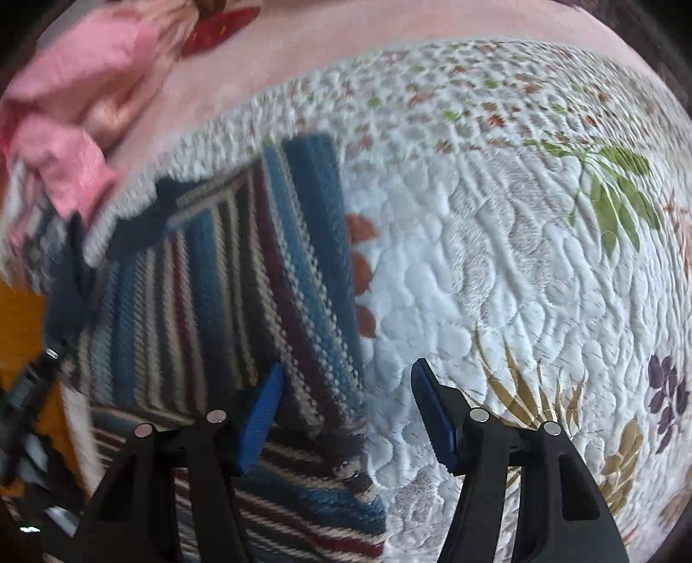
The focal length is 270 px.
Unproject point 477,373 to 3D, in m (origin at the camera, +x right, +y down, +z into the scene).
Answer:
(0.069, 0.042, 0.123)

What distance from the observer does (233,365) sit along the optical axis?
0.150m

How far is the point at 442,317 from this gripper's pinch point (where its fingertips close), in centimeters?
5.4

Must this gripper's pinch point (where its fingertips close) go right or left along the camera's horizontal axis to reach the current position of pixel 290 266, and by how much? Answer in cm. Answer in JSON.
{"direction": "left", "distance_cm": 3.0}

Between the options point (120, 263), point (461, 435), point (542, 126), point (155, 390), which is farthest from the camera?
point (120, 263)

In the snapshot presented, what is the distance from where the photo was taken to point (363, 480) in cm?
11.8

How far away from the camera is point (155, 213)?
0.213 metres

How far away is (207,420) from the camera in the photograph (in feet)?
0.234

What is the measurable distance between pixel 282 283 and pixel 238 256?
4.8 centimetres

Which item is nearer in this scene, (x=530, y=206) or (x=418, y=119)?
(x=530, y=206)

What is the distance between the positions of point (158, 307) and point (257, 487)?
0.555ft

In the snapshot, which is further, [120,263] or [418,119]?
[120,263]

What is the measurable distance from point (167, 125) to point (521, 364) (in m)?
0.507

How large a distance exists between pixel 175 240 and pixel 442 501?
282 mm

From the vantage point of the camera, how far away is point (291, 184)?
5.54 inches

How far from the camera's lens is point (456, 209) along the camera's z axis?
0.137 m

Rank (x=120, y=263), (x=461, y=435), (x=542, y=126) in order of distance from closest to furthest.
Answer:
(x=461, y=435) → (x=542, y=126) → (x=120, y=263)

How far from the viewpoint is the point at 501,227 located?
0.418 feet

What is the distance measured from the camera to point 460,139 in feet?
0.463

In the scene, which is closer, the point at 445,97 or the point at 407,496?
the point at 407,496

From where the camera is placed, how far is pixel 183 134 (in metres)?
0.250

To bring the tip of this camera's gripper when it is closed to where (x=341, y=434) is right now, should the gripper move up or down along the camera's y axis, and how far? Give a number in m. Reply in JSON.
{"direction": "down", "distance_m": 0.038}

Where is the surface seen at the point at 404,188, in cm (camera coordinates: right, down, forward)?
(3.5, -6.4, 14.9)

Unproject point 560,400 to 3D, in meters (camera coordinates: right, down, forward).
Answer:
(0.121, 0.060, 0.104)

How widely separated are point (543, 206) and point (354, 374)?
0.146 m

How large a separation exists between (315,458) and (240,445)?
0.287 feet

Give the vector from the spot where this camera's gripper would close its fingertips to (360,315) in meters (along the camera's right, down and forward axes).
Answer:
(0.006, -0.025, 0.016)
